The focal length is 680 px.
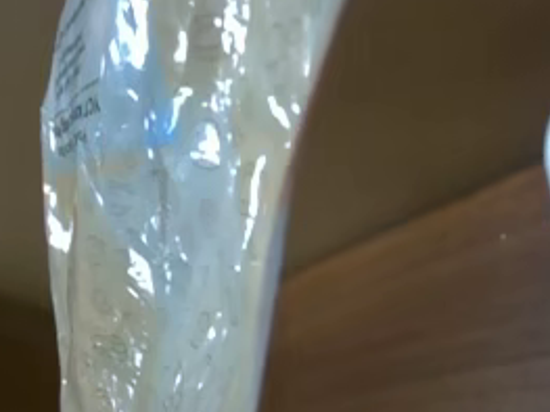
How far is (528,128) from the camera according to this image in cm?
33.2

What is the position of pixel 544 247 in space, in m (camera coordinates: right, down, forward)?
(0.119, 0.019, 0.326)

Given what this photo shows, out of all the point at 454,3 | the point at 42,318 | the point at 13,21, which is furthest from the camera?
the point at 42,318

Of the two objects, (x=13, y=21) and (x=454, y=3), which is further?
(x=13, y=21)

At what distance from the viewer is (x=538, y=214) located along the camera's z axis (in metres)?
0.337

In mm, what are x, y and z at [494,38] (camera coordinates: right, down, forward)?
(84, -66, 281)

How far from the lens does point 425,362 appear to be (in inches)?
14.77

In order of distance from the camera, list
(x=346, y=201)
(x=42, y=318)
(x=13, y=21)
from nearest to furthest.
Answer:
1. (x=13, y=21)
2. (x=346, y=201)
3. (x=42, y=318)

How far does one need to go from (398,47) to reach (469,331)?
147mm

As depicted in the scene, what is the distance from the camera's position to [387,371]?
40.1cm

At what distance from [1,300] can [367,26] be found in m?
0.666

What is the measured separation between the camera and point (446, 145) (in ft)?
1.171

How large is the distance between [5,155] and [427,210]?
28.1 centimetres

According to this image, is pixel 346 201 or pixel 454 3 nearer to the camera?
pixel 454 3

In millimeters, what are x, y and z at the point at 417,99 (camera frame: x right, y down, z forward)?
(64, -49, 327)

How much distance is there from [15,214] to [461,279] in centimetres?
37.0

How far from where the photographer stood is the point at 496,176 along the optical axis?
1.214ft

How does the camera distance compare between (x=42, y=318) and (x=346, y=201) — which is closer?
(x=346, y=201)

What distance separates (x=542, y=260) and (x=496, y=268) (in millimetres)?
28

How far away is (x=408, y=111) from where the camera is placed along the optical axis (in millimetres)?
337

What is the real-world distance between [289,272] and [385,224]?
13.2 cm

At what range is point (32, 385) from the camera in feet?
2.719

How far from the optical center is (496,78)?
0.304 metres
